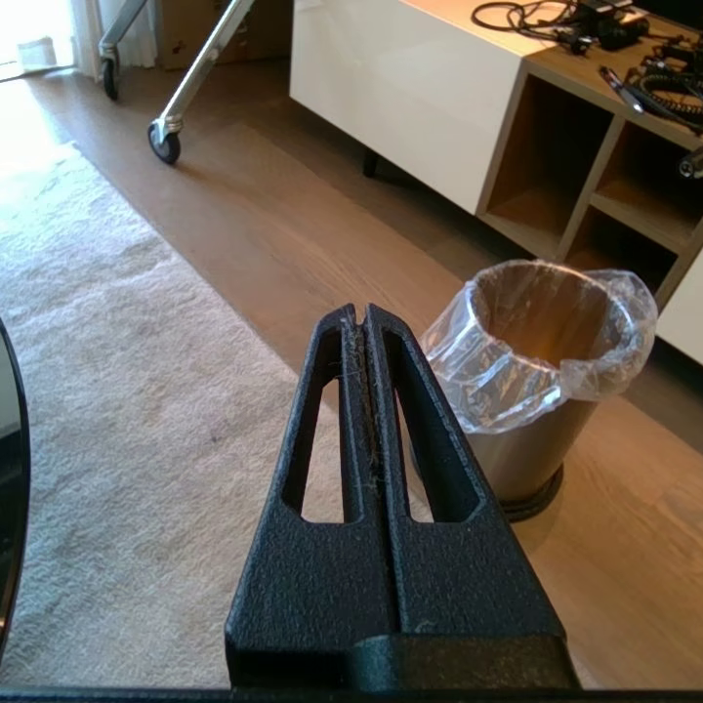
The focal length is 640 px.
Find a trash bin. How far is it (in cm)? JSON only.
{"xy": [580, 330], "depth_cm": 82.5}
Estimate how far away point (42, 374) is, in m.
1.041
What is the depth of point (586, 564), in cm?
87.1
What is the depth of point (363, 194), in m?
1.466
